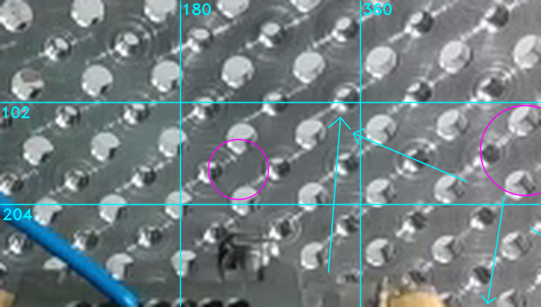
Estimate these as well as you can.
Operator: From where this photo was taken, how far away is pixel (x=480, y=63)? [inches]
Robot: 10.1 inches.
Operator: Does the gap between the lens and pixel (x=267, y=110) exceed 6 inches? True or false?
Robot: True.
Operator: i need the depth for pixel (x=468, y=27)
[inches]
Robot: 10.0 inches.
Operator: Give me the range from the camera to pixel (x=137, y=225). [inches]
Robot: 10.6 inches.
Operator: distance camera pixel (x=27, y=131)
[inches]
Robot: 10.0 inches.
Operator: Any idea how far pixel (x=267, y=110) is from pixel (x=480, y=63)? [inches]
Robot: 2.4 inches.
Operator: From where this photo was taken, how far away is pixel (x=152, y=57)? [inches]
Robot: 9.8 inches.
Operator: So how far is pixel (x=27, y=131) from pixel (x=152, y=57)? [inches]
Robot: 1.7 inches.
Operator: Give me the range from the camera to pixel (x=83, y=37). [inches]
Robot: 9.7 inches.
